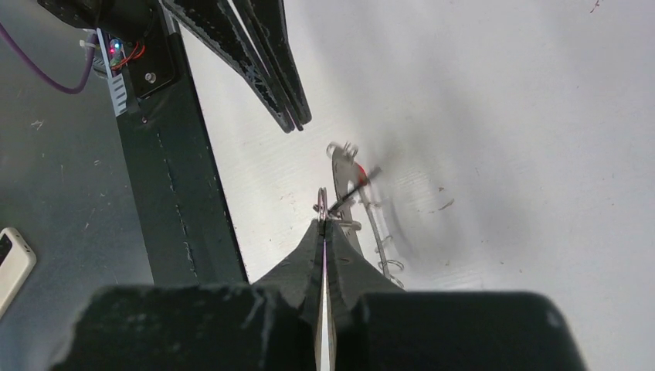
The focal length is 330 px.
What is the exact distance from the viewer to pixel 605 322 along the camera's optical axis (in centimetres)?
27.8

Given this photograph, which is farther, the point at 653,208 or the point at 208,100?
the point at 208,100

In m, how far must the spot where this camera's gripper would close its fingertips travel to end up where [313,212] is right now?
0.214

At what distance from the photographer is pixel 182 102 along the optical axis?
426 mm

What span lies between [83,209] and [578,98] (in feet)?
2.000

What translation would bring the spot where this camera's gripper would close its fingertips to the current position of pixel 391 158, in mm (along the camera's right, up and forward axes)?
(66, 49, 190)

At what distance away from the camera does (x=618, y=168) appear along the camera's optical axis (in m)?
0.280

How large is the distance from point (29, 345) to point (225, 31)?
63.9 centimetres

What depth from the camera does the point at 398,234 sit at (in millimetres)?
334

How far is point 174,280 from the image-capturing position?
41.7 cm

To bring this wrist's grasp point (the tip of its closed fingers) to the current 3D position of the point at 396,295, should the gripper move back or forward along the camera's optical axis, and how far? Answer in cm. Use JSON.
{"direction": "back", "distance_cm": 11.6}

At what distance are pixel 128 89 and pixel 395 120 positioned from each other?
14.45 inches

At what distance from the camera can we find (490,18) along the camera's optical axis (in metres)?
0.316

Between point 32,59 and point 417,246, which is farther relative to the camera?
point 32,59

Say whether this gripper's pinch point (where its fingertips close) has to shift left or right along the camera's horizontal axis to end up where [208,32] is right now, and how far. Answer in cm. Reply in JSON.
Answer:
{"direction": "left", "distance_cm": 3.6}

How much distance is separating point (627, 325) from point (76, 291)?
640mm

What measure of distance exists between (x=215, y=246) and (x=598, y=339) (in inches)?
15.29

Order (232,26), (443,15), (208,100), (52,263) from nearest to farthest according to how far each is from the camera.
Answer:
(232,26)
(443,15)
(208,100)
(52,263)

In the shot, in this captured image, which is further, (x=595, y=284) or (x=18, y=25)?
(x=18, y=25)

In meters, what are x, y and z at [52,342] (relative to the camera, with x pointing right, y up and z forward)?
(-0.403, -0.224, 0.482)

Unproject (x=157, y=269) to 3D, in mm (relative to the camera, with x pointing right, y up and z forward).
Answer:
(-220, -104, 426)

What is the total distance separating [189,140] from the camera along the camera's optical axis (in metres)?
0.420

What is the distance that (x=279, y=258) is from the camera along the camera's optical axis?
0.374 metres

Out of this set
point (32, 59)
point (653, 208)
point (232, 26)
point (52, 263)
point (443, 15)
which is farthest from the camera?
point (32, 59)

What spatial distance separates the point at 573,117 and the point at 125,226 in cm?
52.6

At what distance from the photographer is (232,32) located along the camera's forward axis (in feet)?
0.348

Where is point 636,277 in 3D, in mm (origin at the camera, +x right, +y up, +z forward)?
(255, -74, 273)
